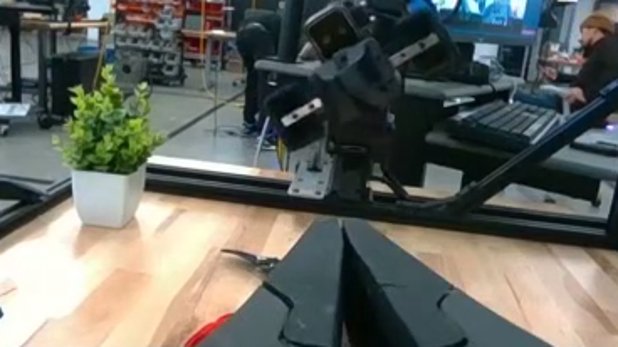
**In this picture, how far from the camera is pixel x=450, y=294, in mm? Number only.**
74

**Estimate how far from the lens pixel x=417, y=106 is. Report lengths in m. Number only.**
1.028

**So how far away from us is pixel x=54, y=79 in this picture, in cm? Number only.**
405.7

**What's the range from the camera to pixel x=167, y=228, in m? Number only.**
0.636

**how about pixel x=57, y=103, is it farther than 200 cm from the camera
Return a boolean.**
true

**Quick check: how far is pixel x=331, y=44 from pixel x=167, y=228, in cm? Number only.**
28.5

